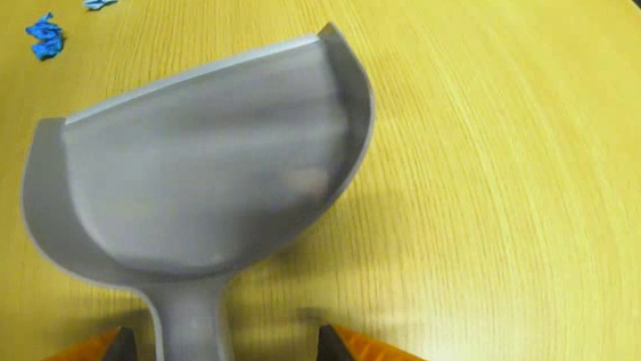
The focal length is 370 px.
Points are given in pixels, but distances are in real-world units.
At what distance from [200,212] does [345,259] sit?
7.5 centimetres

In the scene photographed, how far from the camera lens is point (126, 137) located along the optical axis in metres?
0.189

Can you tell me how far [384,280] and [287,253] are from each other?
0.160ft

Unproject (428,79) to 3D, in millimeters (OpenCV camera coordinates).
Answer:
(70, -69, 212)

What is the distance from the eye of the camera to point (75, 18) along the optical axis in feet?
0.837

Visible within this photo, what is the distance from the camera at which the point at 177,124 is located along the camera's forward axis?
0.191m

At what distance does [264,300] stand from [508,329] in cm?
12.6

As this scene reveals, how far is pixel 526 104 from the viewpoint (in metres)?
0.205

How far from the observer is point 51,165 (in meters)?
0.169

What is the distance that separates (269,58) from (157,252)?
5.54 inches

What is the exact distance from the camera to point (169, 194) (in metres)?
0.175

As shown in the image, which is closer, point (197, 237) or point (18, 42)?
point (197, 237)

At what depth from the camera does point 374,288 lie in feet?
0.535

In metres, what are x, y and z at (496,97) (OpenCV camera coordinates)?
(0.115, -0.057, 0.207)

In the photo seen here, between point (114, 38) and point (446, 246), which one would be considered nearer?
point (446, 246)

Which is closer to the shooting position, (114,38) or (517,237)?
(517,237)

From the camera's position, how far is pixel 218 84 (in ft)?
0.658

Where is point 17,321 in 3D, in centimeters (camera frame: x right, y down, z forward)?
(-17.5, 10.2, 14.8)

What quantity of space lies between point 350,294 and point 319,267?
21 millimetres

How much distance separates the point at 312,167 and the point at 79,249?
0.419ft

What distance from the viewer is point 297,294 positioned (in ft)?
0.532
